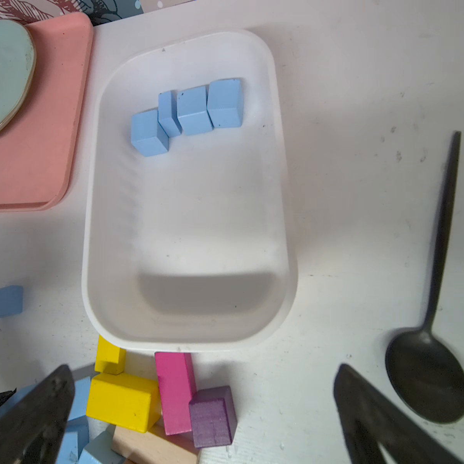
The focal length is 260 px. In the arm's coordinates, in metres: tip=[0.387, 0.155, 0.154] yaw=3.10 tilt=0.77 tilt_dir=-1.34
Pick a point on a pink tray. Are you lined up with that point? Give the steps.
Pink tray: at (11, 174)
Going straight down, the gripper lands at: (236, 348)
Offset right in the image ~ -0.301 m
Offset up in the image ~ 0.177 m
Image right, in the arm's axes = (cos(yaw), sin(yaw)) = (cos(3.10), sin(3.10)) = (-0.999, 0.042)
Image up, in the arm's axes = (-sin(yaw), cos(yaw)) = (-0.042, -0.999)
Move = offset right * image right + offset up * image up = -0.301 * (-0.999, 0.042) + 0.177 * (-0.042, -0.999) = (0.293, -0.189) m
New position = tip + move = (0.387, 0.155) + (0.293, -0.189) = (0.680, -0.034) m
Distance to move = sqrt(0.293**2 + (-0.189)**2) = 0.349 m
Lined up (within 0.02 m)? 0.349 >= 0.02, so no
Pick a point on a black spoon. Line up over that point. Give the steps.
Black spoon: at (423, 368)
Going straight down, the gripper lands at: (236, 348)
Offset right in the image ~ 0.124 m
Offset up in the image ~ -0.013 m
Image right, in the arm's axes = (cos(yaw), sin(yaw)) = (cos(3.10), sin(3.10)) = (-0.999, 0.042)
Image up, in the arm's axes = (-sin(yaw), cos(yaw)) = (-0.042, -0.999)
Move = offset right * image right + offset up * image up = 0.124 * (-0.999, 0.042) + (-0.013) * (-0.042, -0.999) = (-0.123, 0.018) m
New position = tip + move = (0.387, 0.155) + (-0.123, 0.018) = (0.264, 0.173) m
Distance to move = sqrt((-0.123)**2 + 0.018**2) = 0.124 m
Lined up already (within 0.02 m)? 0.124 >= 0.02, so no
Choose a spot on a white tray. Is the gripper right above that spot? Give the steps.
White tray: at (189, 260)
Going straight down, the gripper lands at: (236, 348)
Offset right in the image ~ -0.054 m
Offset up in the image ~ 0.065 m
Image right, in the arm's axes = (cos(yaw), sin(yaw)) = (cos(3.10), sin(3.10)) = (-0.999, 0.042)
Image up, in the arm's axes = (-sin(yaw), cos(yaw)) = (-0.042, -0.999)
Move = offset right * image right + offset up * image up = -0.054 * (-0.999, 0.042) + 0.065 * (-0.042, -0.999) = (0.051, -0.067) m
New position = tip + move = (0.387, 0.155) + (0.051, -0.067) = (0.438, 0.088) m
Distance to move = sqrt(0.051**2 + (-0.067)**2) = 0.084 m
Lined up (within 0.02 m)? 0.084 >= 0.02, so no
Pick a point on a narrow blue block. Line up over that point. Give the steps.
Narrow blue block: at (194, 120)
Going straight down, the gripper lands at: (236, 348)
Offset right in the image ~ -0.042 m
Offset up in the image ~ 0.190 m
Image right, in the arm's axes = (cos(yaw), sin(yaw)) = (cos(3.10), sin(3.10)) = (-0.999, 0.042)
Image up, in the arm's axes = (-sin(yaw), cos(yaw)) = (-0.042, -0.999)
Move = offset right * image right + offset up * image up = -0.042 * (-0.999, 0.042) + 0.190 * (-0.042, -0.999) = (0.034, -0.192) m
New position = tip + move = (0.387, 0.155) + (0.034, -0.192) = (0.421, -0.037) m
Distance to move = sqrt(0.034**2 + (-0.192)**2) = 0.195 m
Lined up already (within 0.02 m)? 0.195 >= 0.02, so no
